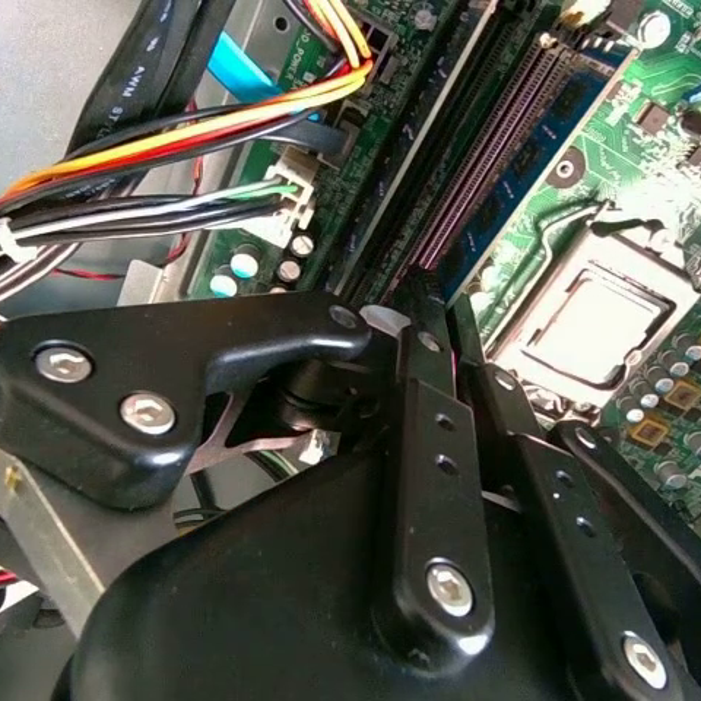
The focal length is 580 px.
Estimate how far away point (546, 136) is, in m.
0.15
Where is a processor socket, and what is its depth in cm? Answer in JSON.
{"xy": [599, 313], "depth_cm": 18.1}
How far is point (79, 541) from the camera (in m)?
0.07
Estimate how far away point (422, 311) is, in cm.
14.4
